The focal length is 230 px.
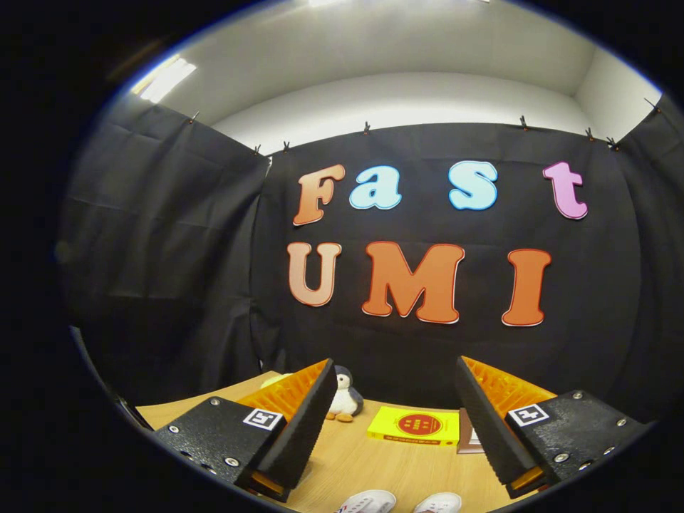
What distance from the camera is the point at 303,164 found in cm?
131.8

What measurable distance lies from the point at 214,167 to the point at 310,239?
817 millimetres

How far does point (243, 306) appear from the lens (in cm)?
118.5

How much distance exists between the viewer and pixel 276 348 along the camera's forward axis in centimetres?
118.6

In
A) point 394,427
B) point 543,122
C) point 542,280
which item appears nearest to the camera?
point 394,427

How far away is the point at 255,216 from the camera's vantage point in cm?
137.2

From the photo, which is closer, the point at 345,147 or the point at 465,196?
the point at 465,196

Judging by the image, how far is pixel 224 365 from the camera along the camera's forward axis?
1.011 meters

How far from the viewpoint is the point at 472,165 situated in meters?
0.781

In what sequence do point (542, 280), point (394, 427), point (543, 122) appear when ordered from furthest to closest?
point (543, 122)
point (542, 280)
point (394, 427)

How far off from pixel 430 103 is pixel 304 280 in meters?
1.365

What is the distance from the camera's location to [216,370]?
38.40 inches

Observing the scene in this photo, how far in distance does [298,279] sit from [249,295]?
349mm

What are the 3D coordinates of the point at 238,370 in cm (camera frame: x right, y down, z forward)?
(-62.2, 69.6, 107.1)

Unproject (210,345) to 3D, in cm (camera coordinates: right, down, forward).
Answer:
(-72.5, 50.8, 100.7)

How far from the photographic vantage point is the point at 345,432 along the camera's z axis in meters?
0.483

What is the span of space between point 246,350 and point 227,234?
2.391ft

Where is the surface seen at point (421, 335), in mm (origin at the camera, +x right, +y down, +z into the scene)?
(280, 336, 773)

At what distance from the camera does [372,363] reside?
2.806 feet

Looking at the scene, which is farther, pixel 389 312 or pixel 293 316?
pixel 293 316

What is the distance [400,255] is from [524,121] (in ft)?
3.479

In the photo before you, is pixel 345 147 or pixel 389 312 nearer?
pixel 389 312

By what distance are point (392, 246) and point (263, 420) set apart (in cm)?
86.5
